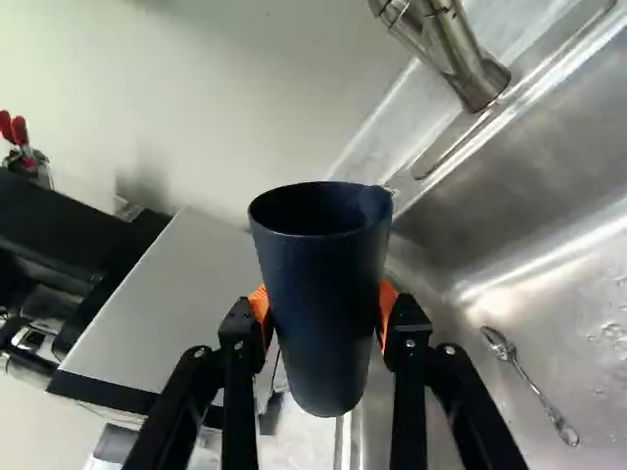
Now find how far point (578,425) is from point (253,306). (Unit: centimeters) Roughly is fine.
approx. 39 centimetres
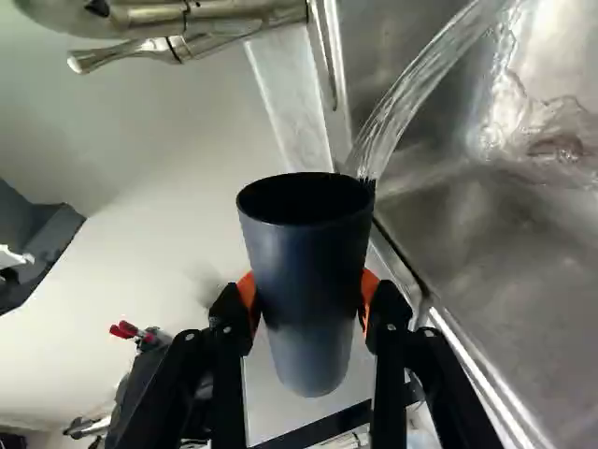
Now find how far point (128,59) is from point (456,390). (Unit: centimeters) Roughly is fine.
approx. 52 centimetres
